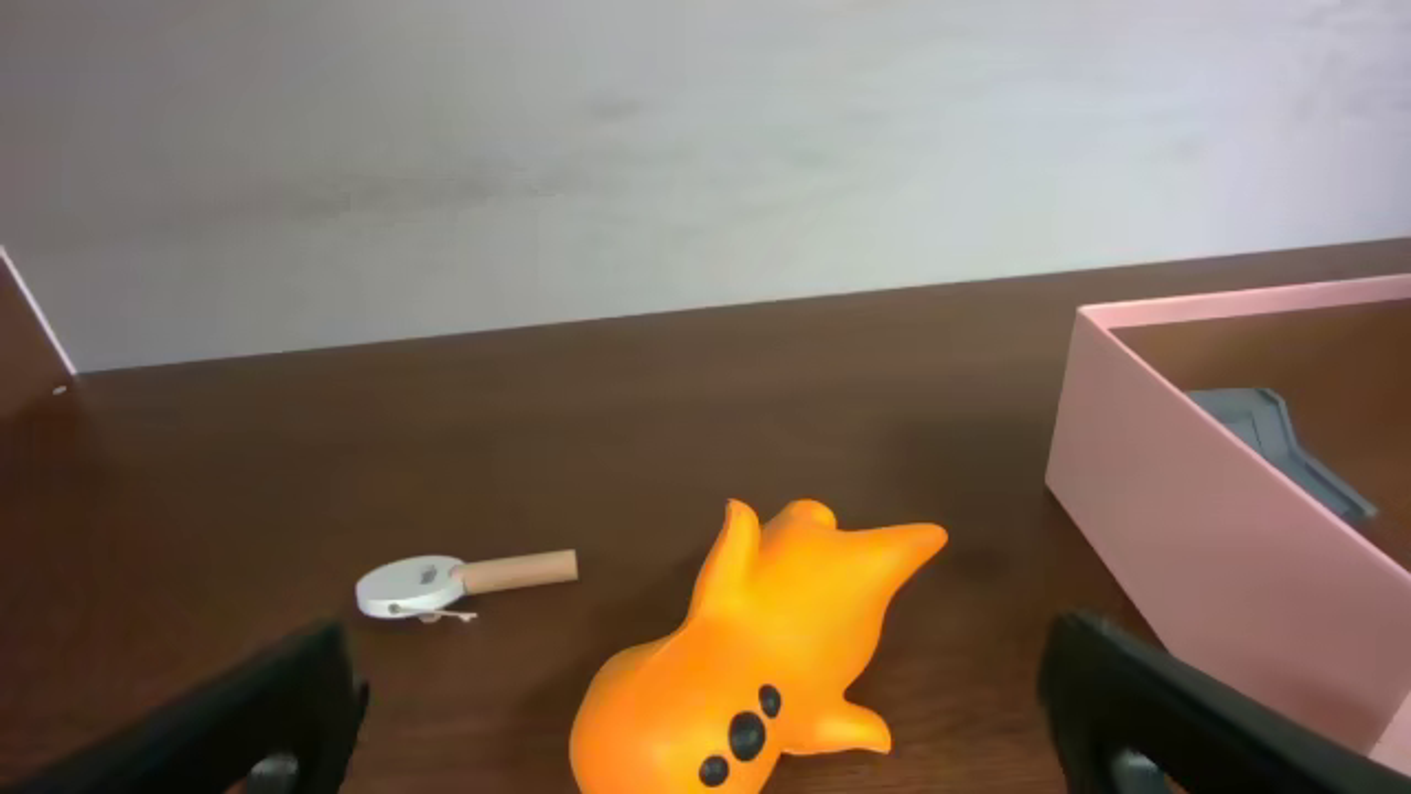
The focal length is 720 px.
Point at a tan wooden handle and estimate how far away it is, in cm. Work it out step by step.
Position in the image: (536, 570)
Edge pixels: (462, 579), (576, 564)
Span in the image = √((576 - 462)² + (579 - 564)²) = 115 px
Real span ≈ 5.3 cm
Depth = focal length × real span / span in the image = 720 × 5.3 / 115 = 33.2 cm
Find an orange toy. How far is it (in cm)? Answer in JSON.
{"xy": [713, 698], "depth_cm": 21.3}
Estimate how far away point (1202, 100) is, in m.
0.554
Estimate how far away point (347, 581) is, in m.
0.364
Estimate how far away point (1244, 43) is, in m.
0.535
